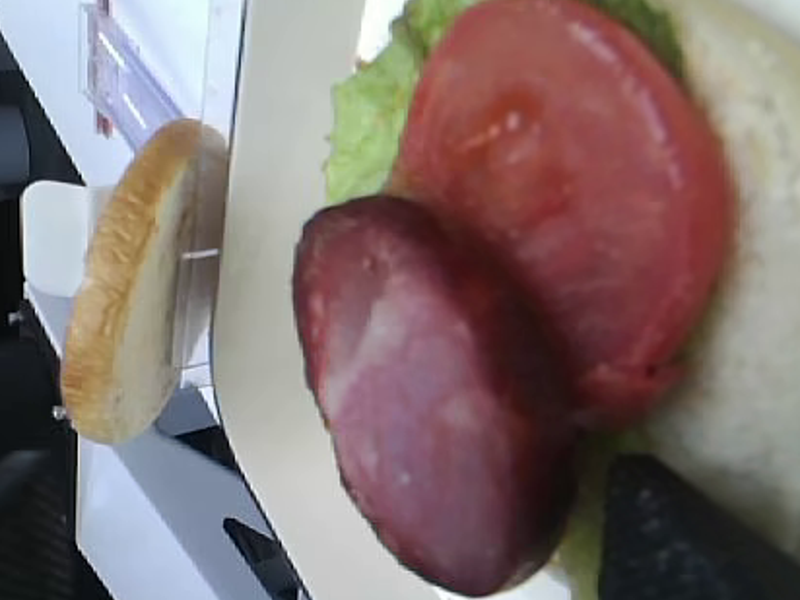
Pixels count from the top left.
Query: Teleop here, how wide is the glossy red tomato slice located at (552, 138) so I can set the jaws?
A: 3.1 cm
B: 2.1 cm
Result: A
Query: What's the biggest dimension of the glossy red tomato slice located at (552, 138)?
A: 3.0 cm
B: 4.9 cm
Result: B
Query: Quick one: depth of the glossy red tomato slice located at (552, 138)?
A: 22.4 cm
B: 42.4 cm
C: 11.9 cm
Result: C
